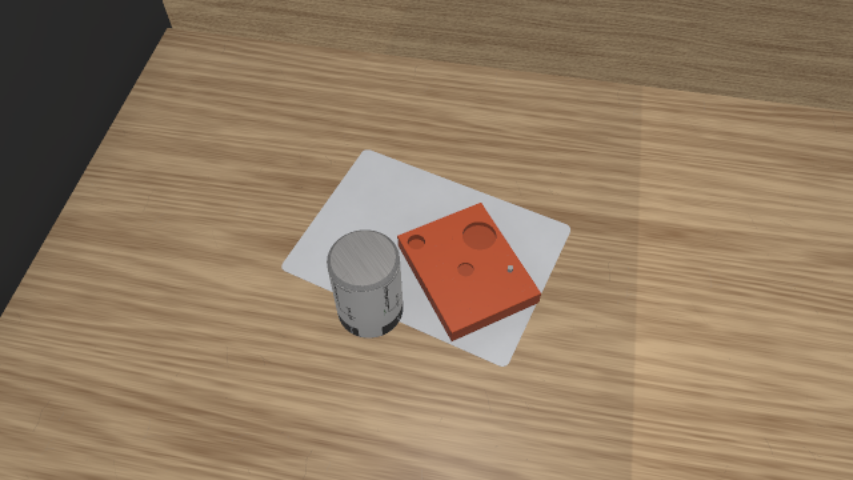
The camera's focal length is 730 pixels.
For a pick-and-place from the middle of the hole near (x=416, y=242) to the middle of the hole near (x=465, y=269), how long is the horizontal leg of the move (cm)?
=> 6.8
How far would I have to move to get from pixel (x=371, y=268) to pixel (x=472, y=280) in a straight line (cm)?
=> 14.3
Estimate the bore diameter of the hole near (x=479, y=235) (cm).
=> 4.0
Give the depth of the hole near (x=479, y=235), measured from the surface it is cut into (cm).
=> 0.8
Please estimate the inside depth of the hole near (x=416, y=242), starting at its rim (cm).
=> 1.0
